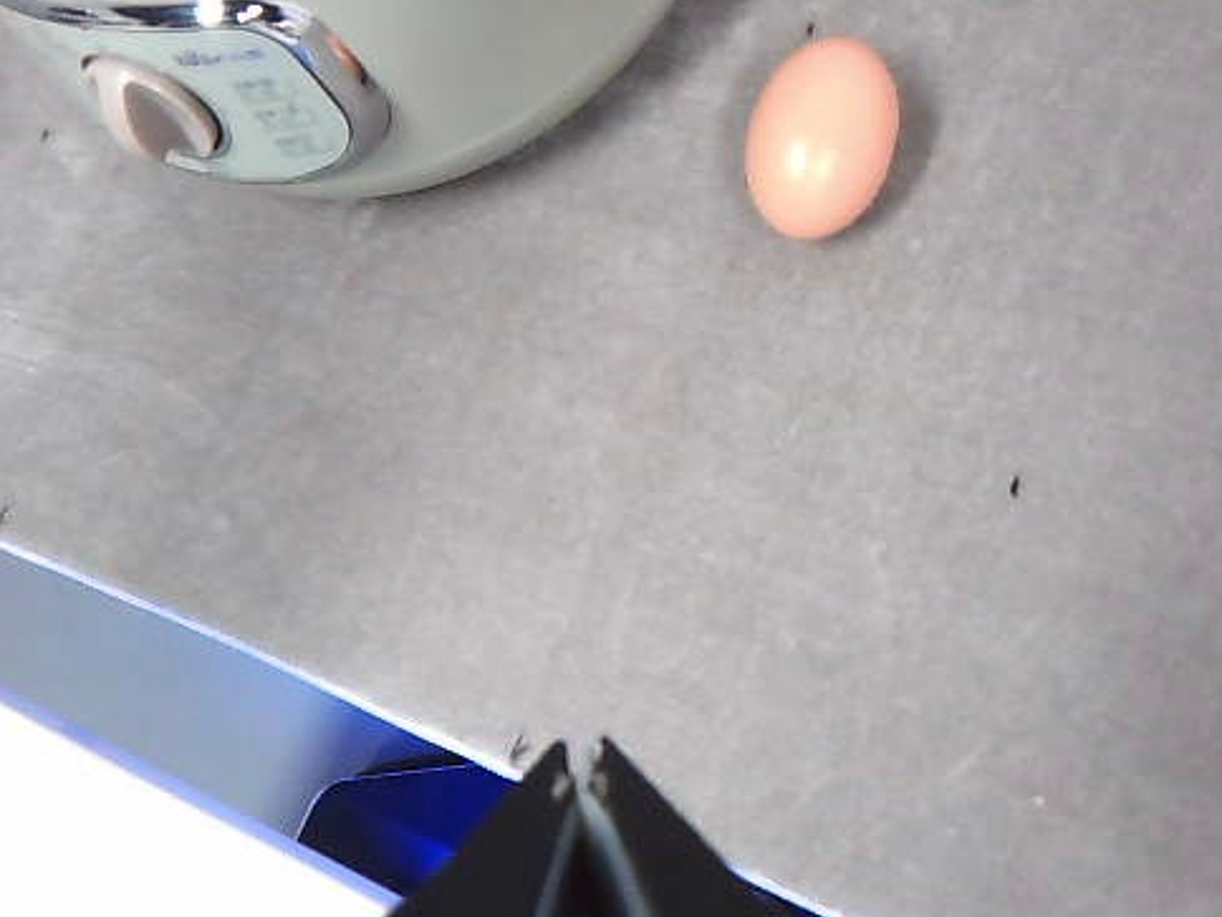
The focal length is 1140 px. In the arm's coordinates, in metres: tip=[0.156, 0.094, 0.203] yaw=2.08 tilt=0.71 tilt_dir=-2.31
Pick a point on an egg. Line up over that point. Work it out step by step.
Egg: at (821, 137)
Going straight down, the gripper lands at: (761, 844)
Offset right in the image ≈ 0.028 m
Offset up in the image ≈ 0.191 m
Image right, in the arm's axes = (cos(yaw), sin(yaw)) = (cos(2.08), sin(2.08)) = (-0.487, 0.873)
Image up, in the arm's axes = (-sin(yaw), cos(yaw)) = (-0.873, -0.487)
Move = offset right × image right + offset up × image up = 0.028 × (-0.487, 0.873) + 0.191 × (-0.873, -0.487) = (-0.180, -0.069) m
New position = tip + move = (0.156, 0.094) + (-0.180, -0.069) = (-0.024, 0.025) m
Length of the move = √((-0.180)² + (-0.069)²) = 0.193 m
Lined up before moving (within 0.02 m)? 0.193 ≥ 0.02, so no
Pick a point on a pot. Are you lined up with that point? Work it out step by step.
Pot: at (364, 61)
Going straight down, the gripper lands at: (761, 844)
Offset right in the image ≈ -0.091 m
Offset up in the image ≈ 0.202 m
Image right, in the arm's axes = (cos(yaw), sin(yaw)) = (cos(2.08), sin(2.08)) = (-0.487, 0.873)
Image up, in the arm's axes = (-sin(yaw), cos(yaw)) = (-0.873, -0.487)
Move = offset right × image right + offset up × image up = -0.091 × (-0.487, 0.873) + 0.202 × (-0.873, -0.487) = (-0.132, -0.178) m
New position = tip + move = (0.156, 0.094) + (-0.132, -0.178) = (0.024, -0.084) m
Length of the move = √((-0.132)² + (-0.178)²) = 0.222 m
Lined up (within 0.02 m)? 0.222 ≥ 0.02, so no
